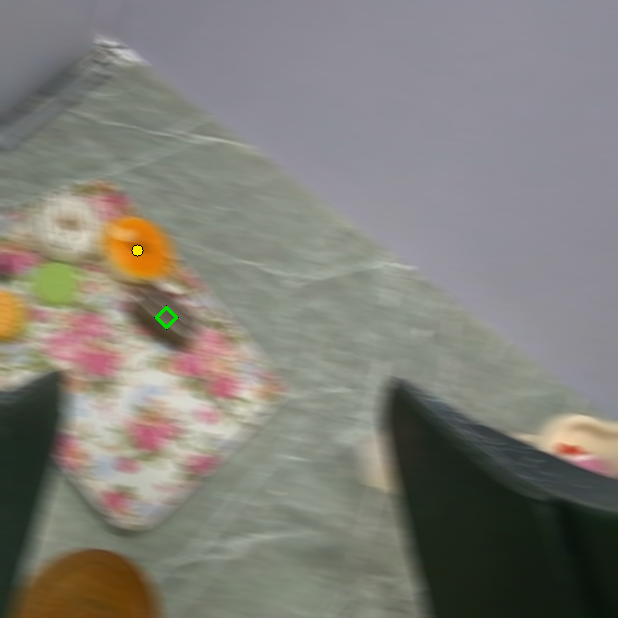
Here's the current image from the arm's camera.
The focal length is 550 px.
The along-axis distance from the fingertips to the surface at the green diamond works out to 25 centimeters.
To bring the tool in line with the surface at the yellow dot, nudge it left.
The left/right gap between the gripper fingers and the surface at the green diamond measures 7 centimeters to the left.
